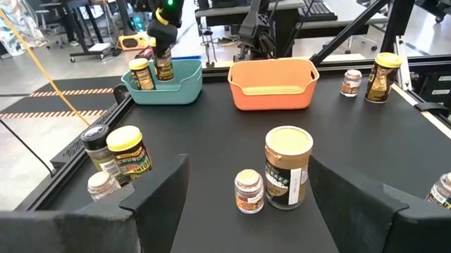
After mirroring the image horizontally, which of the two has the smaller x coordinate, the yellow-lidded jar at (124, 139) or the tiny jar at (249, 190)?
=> The tiny jar
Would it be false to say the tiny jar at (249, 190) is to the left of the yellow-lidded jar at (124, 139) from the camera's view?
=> Yes
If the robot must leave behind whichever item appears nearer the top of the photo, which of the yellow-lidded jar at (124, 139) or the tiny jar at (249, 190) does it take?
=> The tiny jar
